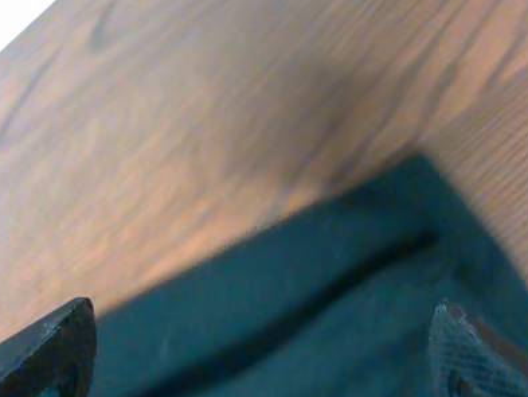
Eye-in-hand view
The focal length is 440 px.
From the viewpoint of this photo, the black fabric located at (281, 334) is 10.2 in away.
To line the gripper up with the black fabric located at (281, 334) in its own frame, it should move 0.4 in to the right and 4.8 in down.
